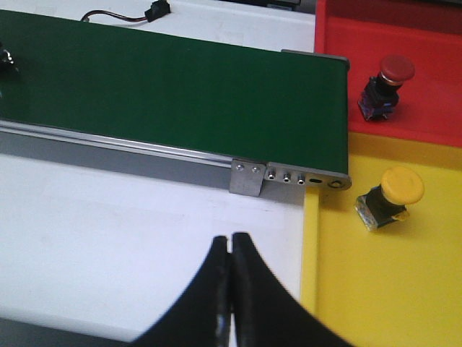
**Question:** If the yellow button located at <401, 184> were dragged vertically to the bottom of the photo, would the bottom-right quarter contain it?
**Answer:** yes

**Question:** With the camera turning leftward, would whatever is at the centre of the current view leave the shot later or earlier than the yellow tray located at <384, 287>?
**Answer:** later

